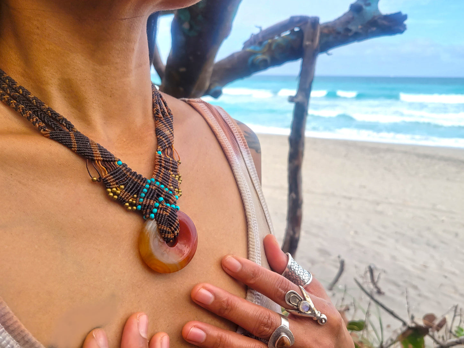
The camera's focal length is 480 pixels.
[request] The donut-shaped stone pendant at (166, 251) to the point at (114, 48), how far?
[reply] They're about 13.2 cm apart.
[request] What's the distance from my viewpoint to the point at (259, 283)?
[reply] It's roughly 31.3 cm from the lens.
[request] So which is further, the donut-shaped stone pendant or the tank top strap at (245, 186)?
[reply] the tank top strap
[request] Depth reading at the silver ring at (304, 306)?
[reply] Looks like 31.7 cm.
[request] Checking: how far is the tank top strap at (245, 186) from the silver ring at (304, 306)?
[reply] approx 9.8 cm
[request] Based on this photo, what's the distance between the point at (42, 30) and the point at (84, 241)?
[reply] Somewhere around 13.0 cm.
